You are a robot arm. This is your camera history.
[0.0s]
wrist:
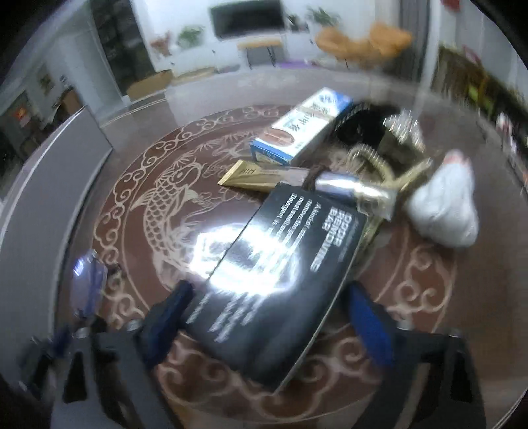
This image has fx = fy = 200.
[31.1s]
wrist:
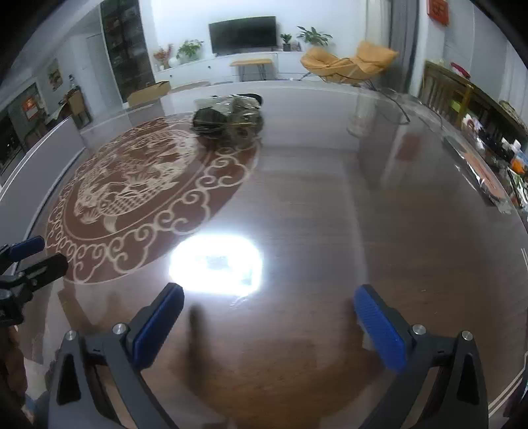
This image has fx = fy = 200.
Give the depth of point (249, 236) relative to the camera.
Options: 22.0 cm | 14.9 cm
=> 14.9 cm
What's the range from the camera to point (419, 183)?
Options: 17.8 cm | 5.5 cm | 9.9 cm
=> 17.8 cm
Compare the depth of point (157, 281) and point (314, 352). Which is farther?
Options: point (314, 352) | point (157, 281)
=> point (157, 281)
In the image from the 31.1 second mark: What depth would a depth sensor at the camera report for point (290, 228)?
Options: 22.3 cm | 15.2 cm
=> 15.2 cm
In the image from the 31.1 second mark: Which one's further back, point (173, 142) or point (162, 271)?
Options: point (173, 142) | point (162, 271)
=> point (173, 142)
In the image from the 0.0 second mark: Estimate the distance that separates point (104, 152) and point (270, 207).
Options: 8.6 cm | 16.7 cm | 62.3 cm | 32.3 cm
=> 32.3 cm
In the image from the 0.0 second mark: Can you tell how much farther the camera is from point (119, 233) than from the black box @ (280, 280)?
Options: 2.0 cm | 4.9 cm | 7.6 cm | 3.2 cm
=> 7.6 cm
